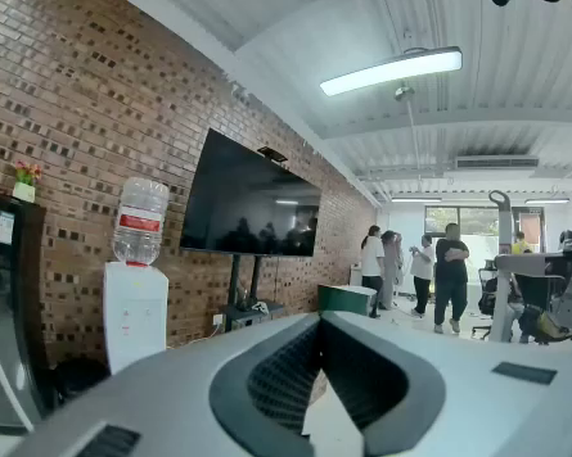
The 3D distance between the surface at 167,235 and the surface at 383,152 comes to 3.57 m.
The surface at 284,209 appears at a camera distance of 1.67 m.
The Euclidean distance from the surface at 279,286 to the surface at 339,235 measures 1.74 m.
